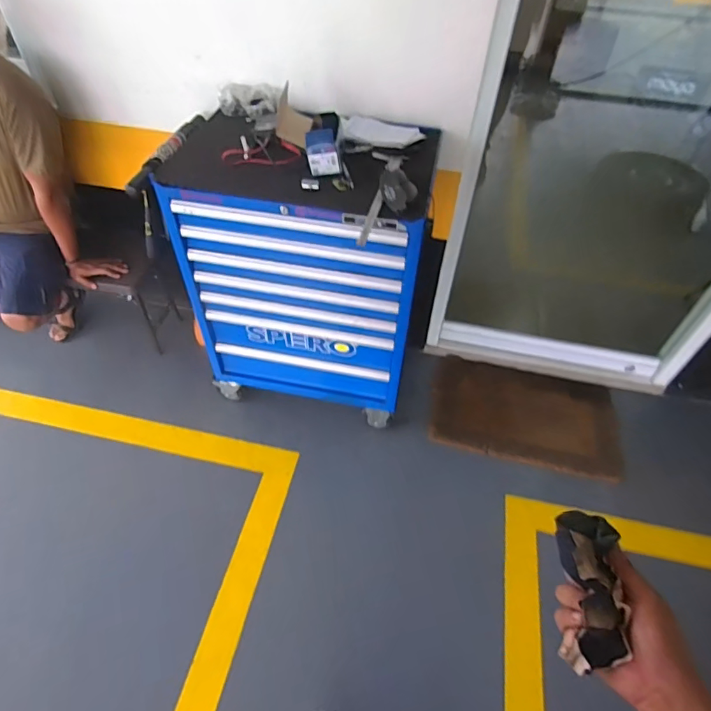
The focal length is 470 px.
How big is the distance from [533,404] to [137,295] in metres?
1.535

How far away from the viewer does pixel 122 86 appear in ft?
4.749

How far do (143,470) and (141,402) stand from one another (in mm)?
493

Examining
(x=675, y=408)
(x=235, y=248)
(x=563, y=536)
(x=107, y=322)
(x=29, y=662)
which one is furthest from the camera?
(x=107, y=322)

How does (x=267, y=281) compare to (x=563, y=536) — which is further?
(x=267, y=281)

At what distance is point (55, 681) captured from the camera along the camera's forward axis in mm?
1425

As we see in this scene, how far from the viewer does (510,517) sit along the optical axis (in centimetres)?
152.4

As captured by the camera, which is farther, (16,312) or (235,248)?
(16,312)

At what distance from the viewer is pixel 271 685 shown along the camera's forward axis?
1277 mm

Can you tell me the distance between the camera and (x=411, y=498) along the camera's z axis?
1.600 m

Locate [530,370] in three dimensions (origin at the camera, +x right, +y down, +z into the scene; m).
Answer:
(0.703, 0.060, 1.895)

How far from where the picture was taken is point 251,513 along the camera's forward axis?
1573 mm

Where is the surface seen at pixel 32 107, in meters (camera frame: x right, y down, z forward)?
(-0.907, -0.697, 1.324)

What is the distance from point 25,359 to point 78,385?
22.6cm

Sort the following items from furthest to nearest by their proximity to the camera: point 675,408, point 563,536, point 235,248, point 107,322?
1. point 107,322
2. point 675,408
3. point 235,248
4. point 563,536

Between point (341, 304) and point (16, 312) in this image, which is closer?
point (341, 304)

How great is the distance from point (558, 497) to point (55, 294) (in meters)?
1.876

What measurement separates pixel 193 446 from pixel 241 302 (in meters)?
0.604

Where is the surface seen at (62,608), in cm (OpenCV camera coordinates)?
(-94.0, 81.1, 151.3)

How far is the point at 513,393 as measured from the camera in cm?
177.9

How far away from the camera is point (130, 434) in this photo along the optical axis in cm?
166.8

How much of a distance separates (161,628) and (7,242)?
1.391 metres

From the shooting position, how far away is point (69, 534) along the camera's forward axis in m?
1.575
